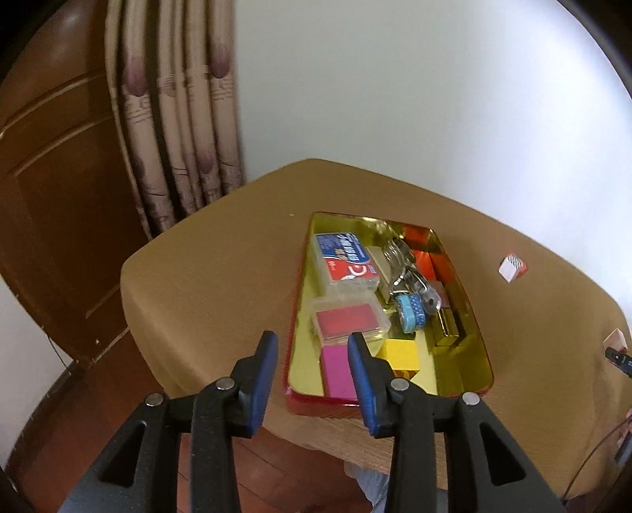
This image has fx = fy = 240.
The point at (278,293): less than 600 millimetres from camera?
yep

The tin near (472,336): less than 80 millimetres from camera?
nope

The point at (466,213): less than 290 millimetres from camera?
nope

The point at (477,127): less than 200 millimetres from camera?
nope

The point at (341,171): less than 1000 millimetres from camera?
yep

The point at (457,124): less than 200 millimetres from camera?
nope

Give me the depth of the point at (155,304). Say it as you would aloud.
two hundred sixty-one millimetres

The point at (382,183) is how far from the camera? Say it as you would aloud.
five hundred twenty-six millimetres

